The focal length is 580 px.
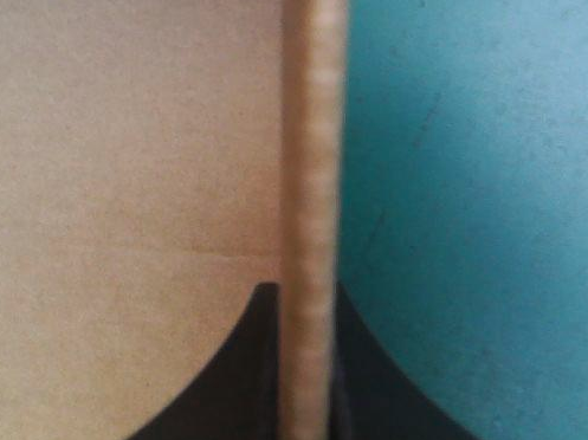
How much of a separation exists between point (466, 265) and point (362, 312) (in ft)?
0.158

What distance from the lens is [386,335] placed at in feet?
0.826

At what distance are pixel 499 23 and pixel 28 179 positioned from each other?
0.603 feet

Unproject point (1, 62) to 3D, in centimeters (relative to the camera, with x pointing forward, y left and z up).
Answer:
(16.3, 8.2, 4.5)

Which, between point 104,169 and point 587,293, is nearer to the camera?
point 104,169

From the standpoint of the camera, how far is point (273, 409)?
7.8 cm

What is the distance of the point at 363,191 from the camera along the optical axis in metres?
0.253

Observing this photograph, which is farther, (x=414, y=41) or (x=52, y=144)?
(x=414, y=41)

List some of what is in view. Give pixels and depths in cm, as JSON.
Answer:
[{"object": "box", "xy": [95, 151], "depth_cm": 16.9}]

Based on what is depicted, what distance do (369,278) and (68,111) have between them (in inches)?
5.59

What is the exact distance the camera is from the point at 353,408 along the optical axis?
0.078m

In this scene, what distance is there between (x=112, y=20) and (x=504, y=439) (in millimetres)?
208

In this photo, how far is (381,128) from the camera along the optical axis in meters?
0.249

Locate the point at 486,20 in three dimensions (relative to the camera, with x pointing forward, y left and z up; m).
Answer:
(0.233, -0.078, 0.081)

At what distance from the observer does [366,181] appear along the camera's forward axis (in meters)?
0.252

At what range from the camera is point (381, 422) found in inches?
2.91

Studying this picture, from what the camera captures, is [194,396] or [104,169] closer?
[194,396]

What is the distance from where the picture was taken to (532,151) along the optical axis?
0.229 m
